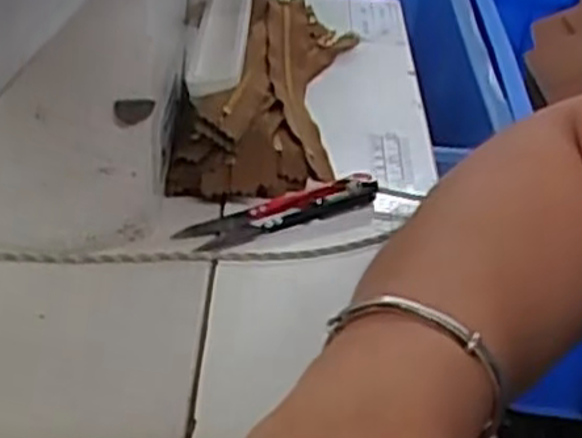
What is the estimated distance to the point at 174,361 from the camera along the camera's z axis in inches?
13.43

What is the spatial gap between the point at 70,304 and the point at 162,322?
0.038 m

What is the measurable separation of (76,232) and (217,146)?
0.302ft

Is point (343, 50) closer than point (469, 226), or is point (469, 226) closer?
point (469, 226)

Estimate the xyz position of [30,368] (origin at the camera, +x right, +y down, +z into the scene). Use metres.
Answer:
(-0.098, 0.056, 0.332)

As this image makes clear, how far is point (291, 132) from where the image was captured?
46.6 cm

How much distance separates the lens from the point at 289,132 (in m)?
0.465

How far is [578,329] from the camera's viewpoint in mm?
343

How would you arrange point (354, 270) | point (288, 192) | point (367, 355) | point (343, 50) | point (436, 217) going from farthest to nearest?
point (343, 50) > point (288, 192) > point (354, 270) > point (436, 217) > point (367, 355)

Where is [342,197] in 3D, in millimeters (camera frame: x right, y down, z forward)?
(25, -10, 438)

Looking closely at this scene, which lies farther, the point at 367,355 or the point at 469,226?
the point at 469,226

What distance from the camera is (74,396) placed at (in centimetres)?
32.2

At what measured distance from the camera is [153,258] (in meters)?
0.389

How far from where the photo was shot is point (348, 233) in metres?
0.419

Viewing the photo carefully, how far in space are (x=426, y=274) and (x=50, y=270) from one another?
0.528 ft

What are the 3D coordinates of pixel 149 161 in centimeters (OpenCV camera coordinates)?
(-6.1, -2.5, 38.2)

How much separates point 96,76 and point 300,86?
196 mm

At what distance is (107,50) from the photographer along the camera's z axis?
33.4 cm

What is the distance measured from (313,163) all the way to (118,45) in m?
0.145

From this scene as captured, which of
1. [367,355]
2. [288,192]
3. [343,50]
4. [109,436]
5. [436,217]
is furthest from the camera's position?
[343,50]

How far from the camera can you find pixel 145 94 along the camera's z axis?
0.359 meters

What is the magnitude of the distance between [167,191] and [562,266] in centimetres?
19.7
